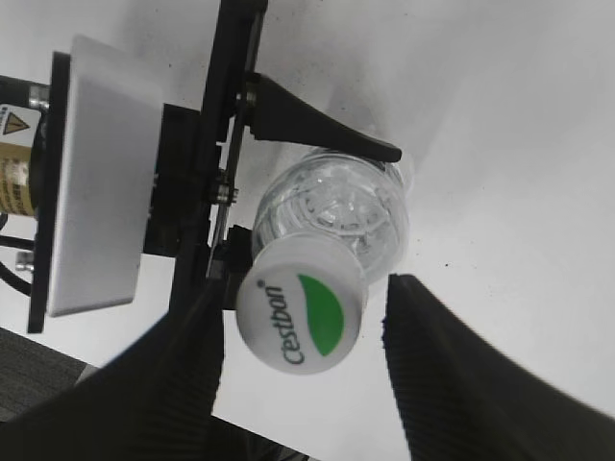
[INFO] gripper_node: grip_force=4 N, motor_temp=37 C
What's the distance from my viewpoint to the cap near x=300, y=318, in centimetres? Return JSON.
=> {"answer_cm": 10.6}
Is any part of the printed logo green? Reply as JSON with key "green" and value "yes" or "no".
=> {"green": "yes"}
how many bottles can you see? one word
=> One
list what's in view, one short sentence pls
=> A clear bottle with a white cap, a black robotic gripper, a pale surface and blurry dark gripper fingers at the bottom edge.
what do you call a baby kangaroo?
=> A joey
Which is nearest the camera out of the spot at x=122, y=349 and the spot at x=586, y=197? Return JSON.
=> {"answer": "spot at x=586, y=197"}
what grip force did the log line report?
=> 4 N
